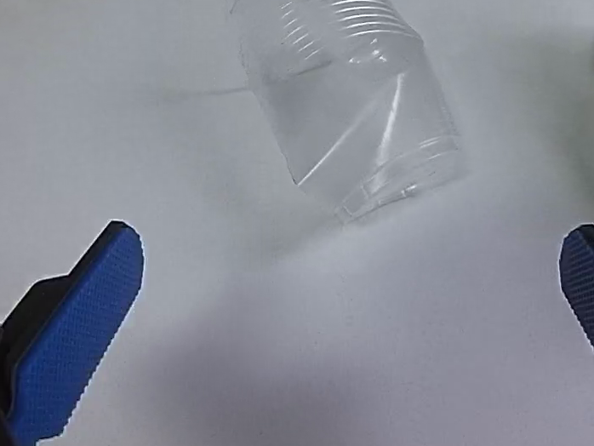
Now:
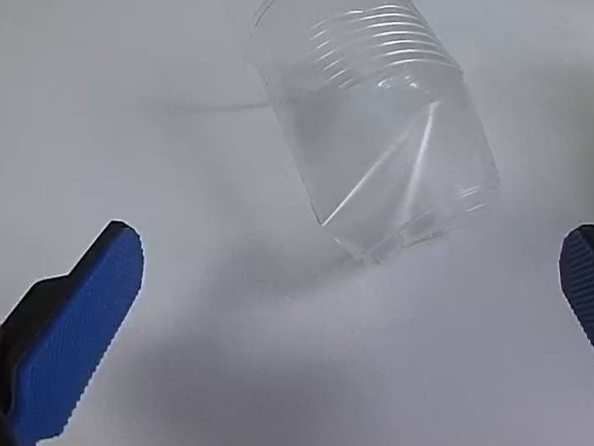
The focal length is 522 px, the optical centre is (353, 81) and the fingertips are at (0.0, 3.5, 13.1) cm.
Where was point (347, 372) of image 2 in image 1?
[340, 347]
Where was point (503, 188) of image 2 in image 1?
[470, 147]
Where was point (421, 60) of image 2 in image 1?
[382, 31]
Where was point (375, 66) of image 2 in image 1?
[346, 45]
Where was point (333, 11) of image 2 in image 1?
out of view
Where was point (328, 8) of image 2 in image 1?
out of view
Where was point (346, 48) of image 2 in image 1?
[314, 27]
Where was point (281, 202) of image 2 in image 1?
[264, 172]
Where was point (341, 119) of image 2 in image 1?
[316, 94]
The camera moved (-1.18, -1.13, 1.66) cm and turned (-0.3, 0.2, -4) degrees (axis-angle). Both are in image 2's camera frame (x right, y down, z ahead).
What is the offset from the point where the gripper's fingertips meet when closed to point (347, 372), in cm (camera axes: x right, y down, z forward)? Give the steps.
In image 1: (340, 347)
Lens distortion: too large to triangulate
Depth ≈ 14.2 cm
Right of the camera ≈ -0.2 cm
Down from the camera ≈ 8.9 cm
Offset = (right, down, depth) − fingertips = (-0.2, 8.9, 14.2) − (0.0, 3.5, 13.1) = (-0.2, 5.4, 1.1) cm
Would closing now pinch that exact spot? no
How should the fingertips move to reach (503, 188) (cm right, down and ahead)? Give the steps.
In image 1: (470, 147)
Lens distortion: too large to triangulate
Depth ≈ 19.3 cm
Right of the camera ≈ 5.8 cm
Down from the camera ≈ 4.2 cm
Offset = (right, down, depth) − fingertips = (5.8, 4.2, 19.3) − (0.0, 3.5, 13.1) = (5.8, 0.7, 6.2) cm
Would closing now pinch that exact spot? no
